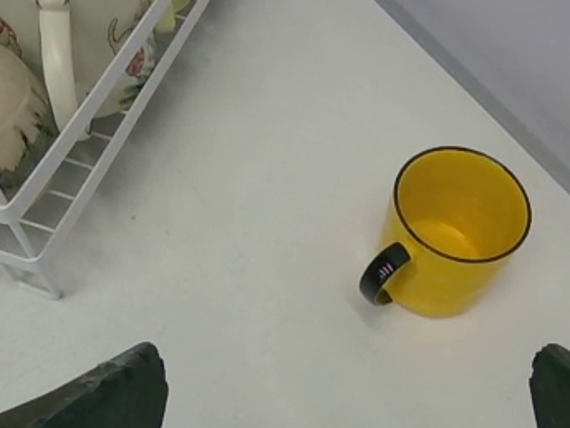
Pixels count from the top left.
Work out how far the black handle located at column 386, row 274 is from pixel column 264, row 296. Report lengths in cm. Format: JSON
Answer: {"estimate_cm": 10.1}
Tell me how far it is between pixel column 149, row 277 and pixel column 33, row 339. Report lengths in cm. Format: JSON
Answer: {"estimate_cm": 8.2}
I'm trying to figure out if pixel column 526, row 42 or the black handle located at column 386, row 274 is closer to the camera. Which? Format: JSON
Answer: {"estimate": "black handle located at column 386, row 274"}
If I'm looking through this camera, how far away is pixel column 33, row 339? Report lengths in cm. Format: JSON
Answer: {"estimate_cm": 42.2}
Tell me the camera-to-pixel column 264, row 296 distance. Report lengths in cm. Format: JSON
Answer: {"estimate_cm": 44.7}
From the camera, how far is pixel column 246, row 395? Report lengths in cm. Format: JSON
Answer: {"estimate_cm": 40.5}
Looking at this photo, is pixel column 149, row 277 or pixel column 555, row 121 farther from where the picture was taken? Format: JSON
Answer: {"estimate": "pixel column 555, row 121"}
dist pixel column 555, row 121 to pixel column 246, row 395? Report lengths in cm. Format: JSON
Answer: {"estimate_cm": 34.7}
